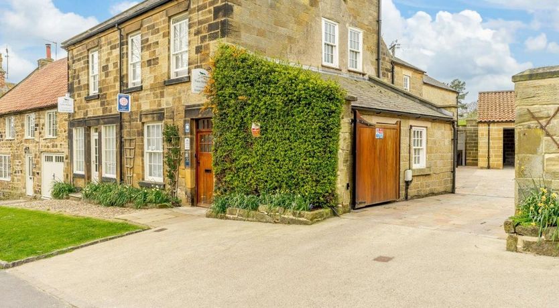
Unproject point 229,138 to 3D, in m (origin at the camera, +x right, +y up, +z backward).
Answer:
(-1.35, 0.41, -11.45)

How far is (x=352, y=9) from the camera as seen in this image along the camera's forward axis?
1612 cm

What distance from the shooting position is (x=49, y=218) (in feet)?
39.9

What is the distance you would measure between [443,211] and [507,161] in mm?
24117

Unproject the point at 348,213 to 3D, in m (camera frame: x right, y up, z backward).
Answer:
(1.72, -1.49, -10.59)

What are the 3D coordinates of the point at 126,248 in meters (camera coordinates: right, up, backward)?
(-3.08, -1.91, -8.50)

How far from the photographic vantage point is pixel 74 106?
19.3m

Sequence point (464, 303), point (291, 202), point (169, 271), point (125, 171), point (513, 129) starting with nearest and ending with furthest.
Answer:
point (464, 303) → point (169, 271) → point (291, 202) → point (125, 171) → point (513, 129)

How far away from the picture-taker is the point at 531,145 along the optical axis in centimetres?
709

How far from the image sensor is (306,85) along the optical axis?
9.73 m

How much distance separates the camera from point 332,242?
309 inches

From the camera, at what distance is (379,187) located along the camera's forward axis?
39.7 ft

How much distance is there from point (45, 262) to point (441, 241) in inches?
289

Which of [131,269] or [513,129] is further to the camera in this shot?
[513,129]

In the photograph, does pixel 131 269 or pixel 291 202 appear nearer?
pixel 131 269

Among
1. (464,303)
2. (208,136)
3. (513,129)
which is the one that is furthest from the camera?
(513,129)

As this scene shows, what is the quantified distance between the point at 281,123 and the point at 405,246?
4249 millimetres

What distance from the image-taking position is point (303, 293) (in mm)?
5449

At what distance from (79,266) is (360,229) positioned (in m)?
5.40

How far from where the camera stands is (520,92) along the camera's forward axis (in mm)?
7180

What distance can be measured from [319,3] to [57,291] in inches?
478

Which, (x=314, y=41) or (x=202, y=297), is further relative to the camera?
(x=314, y=41)

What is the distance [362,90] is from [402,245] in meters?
7.50
